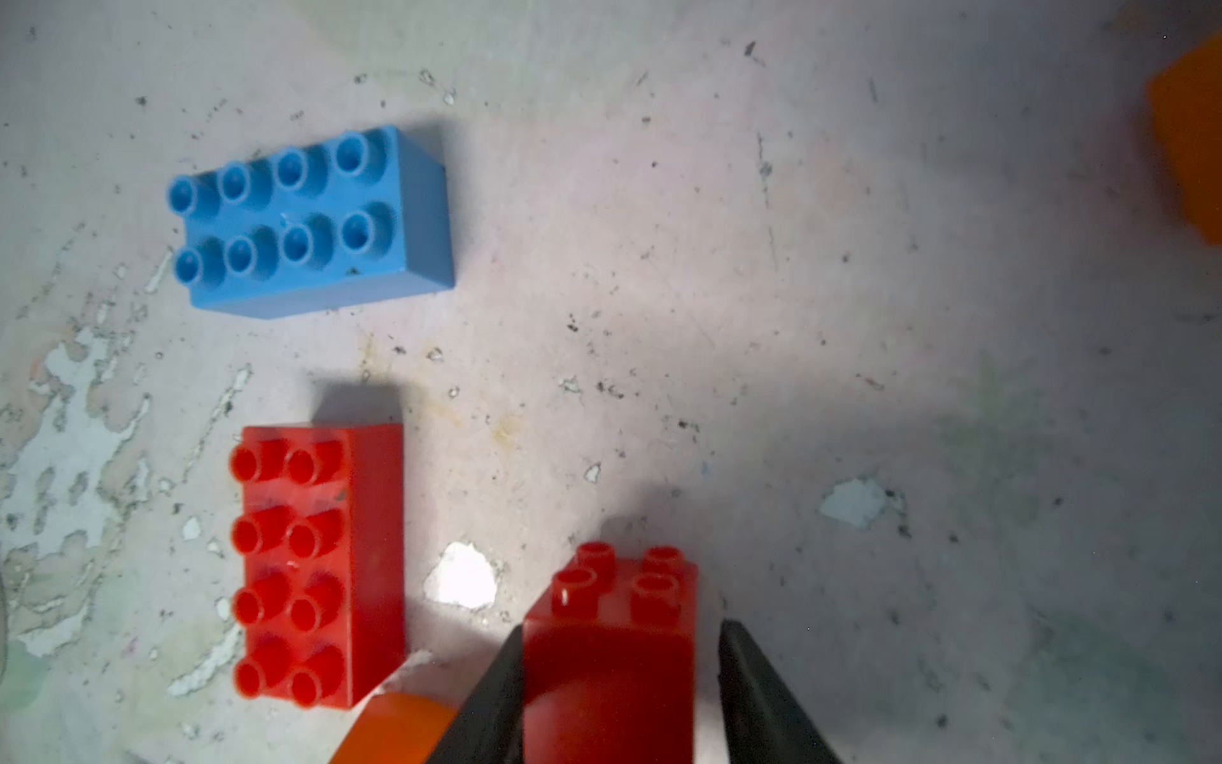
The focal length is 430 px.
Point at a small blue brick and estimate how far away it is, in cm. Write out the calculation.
Pixel: (320, 226)
Edge pixels: (185, 245), (447, 202)
Apparent span = sqrt((447 - 185)^2 + (245 - 202)^2) = 266 px
Real span ≈ 6.7 cm
Depth = focal length * real span / apparent span = 430 * 6.7 / 266 = 10.8 cm
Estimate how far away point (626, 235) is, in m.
0.107
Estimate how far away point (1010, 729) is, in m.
0.091
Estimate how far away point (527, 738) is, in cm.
7.9
